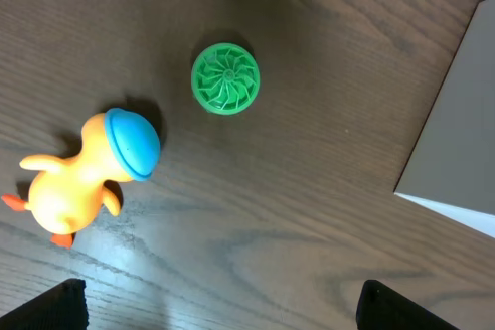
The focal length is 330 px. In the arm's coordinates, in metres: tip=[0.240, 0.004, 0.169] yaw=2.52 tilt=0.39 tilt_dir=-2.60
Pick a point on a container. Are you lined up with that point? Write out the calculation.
Container: pixel (483, 120)
Where the gripper would land: (180, 200)
Offset right in the picture ≈ 0.194 m
Offset up in the picture ≈ 0.064 m
Picture right, in the arm's axes = (cos(yaw), sin(yaw)) = (cos(2.52), sin(2.52)) = (-0.813, 0.582)
Picture up, in the arm's axes = (-sin(yaw), cos(yaw)) = (-0.582, -0.813)
Move = offset right × picture right + offset up × picture up = 0.194 × (-0.813, 0.582) + 0.064 × (-0.582, -0.813) = (-0.195, 0.061) m
New position = tip + move = (0.240, 0.004) + (-0.195, 0.061) = (0.045, 0.065) m
Length of the move = √((-0.195)² + 0.061²) = 0.204 m
Lined up (within 0.02 m)? 0.204 ≥ 0.02, so no
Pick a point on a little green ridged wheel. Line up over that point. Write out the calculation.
Little green ridged wheel: pixel (225, 77)
Where the gripper would land: (180, 200)
Offset right in the picture ≈ 0.030 m
Offset up in the picture ≈ 0.095 m
Picture right, in the arm's axes = (cos(yaw), sin(yaw)) = (cos(2.52), sin(2.52)) = (-0.813, 0.582)
Picture up, in the arm's axes = (-sin(yaw), cos(yaw)) = (-0.582, -0.813)
Move = offset right × picture right + offset up × picture up = 0.030 × (-0.813, 0.582) + 0.095 × (-0.582, -0.813) = (-0.080, -0.060) m
New position = tip + move = (0.240, 0.004) + (-0.080, -0.060) = (0.160, -0.056) m
Length of the move = √((-0.080)² + (-0.060)²) = 0.100 m
Lined up already (within 0.02 m)? 0.100 ≥ 0.02, so no
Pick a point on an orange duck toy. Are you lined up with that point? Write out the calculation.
Orange duck toy: pixel (74, 191)
Where the gripper would land: (180, 200)
Offset right in the picture ≈ -0.075 m
Offset up in the picture ≈ 0.013 m
Picture right, in the arm's axes = (cos(yaw), sin(yaw)) = (cos(2.52), sin(2.52)) = (-0.813, 0.582)
Picture up, in the arm's axes = (-sin(yaw), cos(yaw)) = (-0.582, -0.813)
Move = offset right × picture right + offset up × picture up = -0.075 × (-0.813, 0.582) + 0.013 × (-0.582, -0.813) = (0.053, -0.054) m
New position = tip + move = (0.240, 0.004) + (0.053, -0.054) = (0.293, -0.050) m
Length of the move = √(0.053² + (-0.054)²) = 0.076 m
Lined up (within 0.02 m)? 0.076 ≥ 0.02, so no
